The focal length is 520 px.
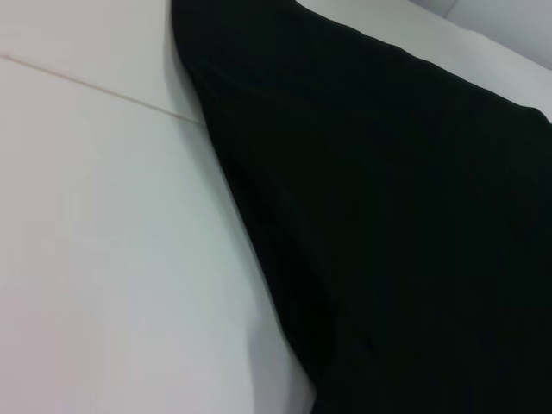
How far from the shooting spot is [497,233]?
41.6 cm

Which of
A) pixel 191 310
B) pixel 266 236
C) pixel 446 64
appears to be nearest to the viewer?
pixel 191 310

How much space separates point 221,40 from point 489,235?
261 mm

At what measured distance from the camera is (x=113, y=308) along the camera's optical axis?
0.214m

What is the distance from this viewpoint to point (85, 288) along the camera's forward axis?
0.706 ft

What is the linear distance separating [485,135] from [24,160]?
0.467 m

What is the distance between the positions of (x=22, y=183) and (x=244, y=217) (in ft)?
0.365

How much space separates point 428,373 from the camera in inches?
10.57

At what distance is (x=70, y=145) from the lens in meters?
0.270

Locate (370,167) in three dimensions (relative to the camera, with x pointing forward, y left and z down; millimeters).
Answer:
(396, -75, -32)

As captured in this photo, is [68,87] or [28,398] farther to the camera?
[68,87]

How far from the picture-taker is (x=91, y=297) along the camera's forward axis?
0.699ft

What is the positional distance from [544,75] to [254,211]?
2.792ft

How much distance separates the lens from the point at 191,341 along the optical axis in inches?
8.60

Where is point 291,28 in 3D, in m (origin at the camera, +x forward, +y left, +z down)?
(0.522, -0.021, -0.179)

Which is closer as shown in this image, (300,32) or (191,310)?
(191,310)

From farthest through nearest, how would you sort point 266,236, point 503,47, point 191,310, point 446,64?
point 503,47 → point 446,64 → point 266,236 → point 191,310

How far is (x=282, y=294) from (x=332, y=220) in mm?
80

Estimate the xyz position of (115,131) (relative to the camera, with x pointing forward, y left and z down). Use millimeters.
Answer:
(293, 86, -44)

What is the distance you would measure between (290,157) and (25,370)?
218 mm

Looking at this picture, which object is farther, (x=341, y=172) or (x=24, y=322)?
(x=341, y=172)

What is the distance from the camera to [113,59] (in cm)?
34.2

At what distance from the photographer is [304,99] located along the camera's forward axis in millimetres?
425
